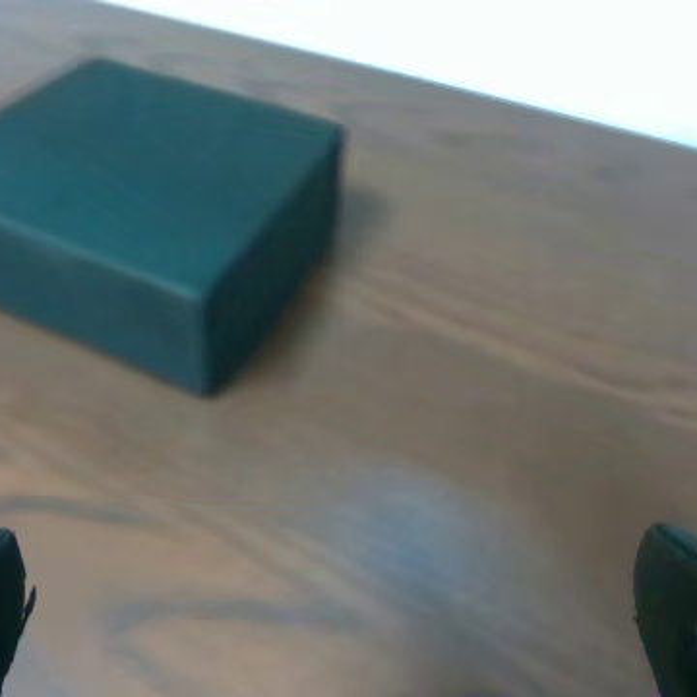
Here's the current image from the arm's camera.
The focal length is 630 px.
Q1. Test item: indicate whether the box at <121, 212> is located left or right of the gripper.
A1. left

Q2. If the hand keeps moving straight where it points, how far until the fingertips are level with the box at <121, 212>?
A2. 25.6 cm

